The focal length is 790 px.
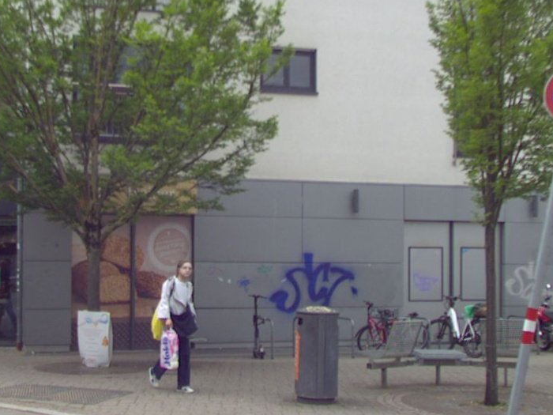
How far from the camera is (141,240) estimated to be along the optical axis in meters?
16.5

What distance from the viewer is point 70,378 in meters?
11.0

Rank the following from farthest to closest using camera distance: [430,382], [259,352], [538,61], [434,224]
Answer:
[434,224] > [259,352] > [430,382] > [538,61]

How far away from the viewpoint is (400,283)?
1837cm

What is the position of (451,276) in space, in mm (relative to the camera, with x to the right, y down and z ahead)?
(3988, 1586, 18983)

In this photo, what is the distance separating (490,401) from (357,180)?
9584mm

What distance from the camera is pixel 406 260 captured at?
18.6m

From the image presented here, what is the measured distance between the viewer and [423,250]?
1878cm

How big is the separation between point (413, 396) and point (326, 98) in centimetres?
961

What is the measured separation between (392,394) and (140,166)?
4.50 metres

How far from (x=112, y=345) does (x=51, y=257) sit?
4385 millimetres

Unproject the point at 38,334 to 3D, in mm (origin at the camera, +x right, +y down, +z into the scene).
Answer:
(-4854, 2517, 15436)

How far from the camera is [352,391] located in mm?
9769

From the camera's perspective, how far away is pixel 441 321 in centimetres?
1639

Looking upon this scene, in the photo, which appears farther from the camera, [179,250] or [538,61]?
[179,250]

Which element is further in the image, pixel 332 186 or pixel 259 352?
pixel 332 186

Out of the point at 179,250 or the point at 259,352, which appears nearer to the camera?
the point at 259,352

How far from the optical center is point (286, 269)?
17450 millimetres

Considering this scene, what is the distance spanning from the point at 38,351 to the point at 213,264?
13.5 ft

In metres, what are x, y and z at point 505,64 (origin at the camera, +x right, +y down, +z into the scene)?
(2.22, -1.36, 8.28)

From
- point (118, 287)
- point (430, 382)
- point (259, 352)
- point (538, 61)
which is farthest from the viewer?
point (118, 287)

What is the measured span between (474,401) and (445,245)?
9.68 metres

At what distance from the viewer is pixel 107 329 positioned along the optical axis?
11837 mm
